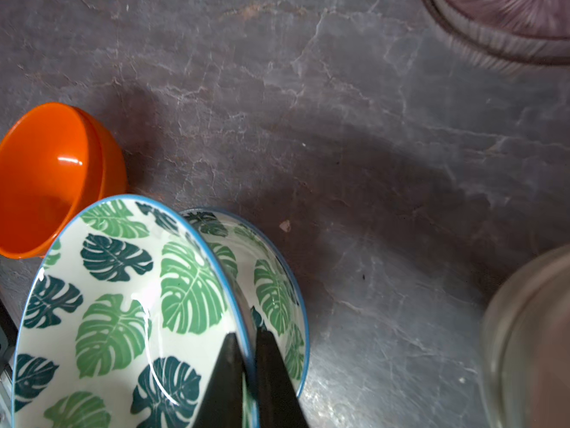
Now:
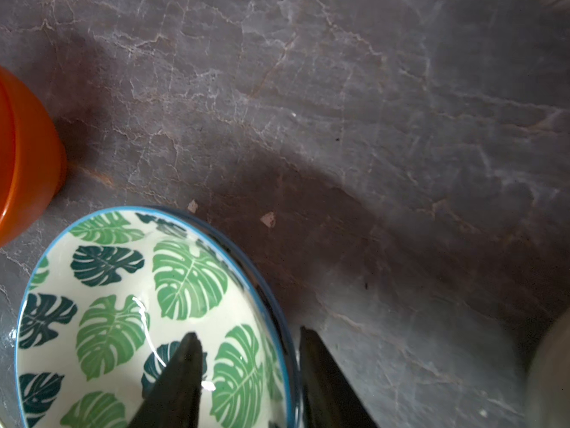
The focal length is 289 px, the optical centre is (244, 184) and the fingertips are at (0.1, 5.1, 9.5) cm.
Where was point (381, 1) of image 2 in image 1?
[368, 59]
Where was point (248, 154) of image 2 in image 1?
[269, 175]
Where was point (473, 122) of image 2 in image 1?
[441, 147]
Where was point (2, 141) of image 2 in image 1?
[94, 171]
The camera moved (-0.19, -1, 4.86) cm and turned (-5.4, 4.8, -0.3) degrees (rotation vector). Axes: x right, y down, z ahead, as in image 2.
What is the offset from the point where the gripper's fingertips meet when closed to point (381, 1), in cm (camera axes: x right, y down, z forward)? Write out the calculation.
In image 1: (368, 59)
Lens distortion: small
With the camera's turn undone = (368, 59) rotated by (5.4, -4.8, 0.3) degrees = (346, 31)
Shift in x = 346 − 381 = -35 px
Pixels from centre = 346 − 244 = 102 px
Depth = (focal length × move right − pixels from centre × move ahead) ÷ shift = (289 × (-0.19) − 102 × 4.86) ÷ (-35) = (-54.91 − 495.72) ÷ (-35) = -550.63 ÷ (-35) = 15.7 cm
Right of the camera ≈ 7.4 cm
Down from the camera ≈ -9.3 cm
Offset = (right, down, depth) − fingertips = (7.4, -9.3, 15.7) − (0.1, 5.1, 9.5) = (7.3, -14.4, 6.2) cm
Would the fingertips close on that exact spot? no
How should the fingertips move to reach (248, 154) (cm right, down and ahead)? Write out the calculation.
In image 1: (269, 175)
Lens distortion: small
With the camera's turn undone = (269, 175) rotated by (5.4, -4.8, 0.3) degrees = (245, 148)
Shift in y = 148 − 154 = -6 px, too small to triangulate
Depth ≈ 16.8 cm
Right of the camera = (x − centre x) × depth ÷ focal length = (248 − 244) × 16.8 ÷ 289 = 0.2 cm
Down from the camera = (y − centre y) × depth ÷ focal length = (154 − 184) × 16.8 ÷ 289 = -1.7 cm
Offset = (right, down, depth) − fingertips = (0.2, -1.7, 16.8) − (0.1, 5.1, 9.5) = (0.1, -6.8, 7.3) cm
Would the fingertips close on that exact spot? no
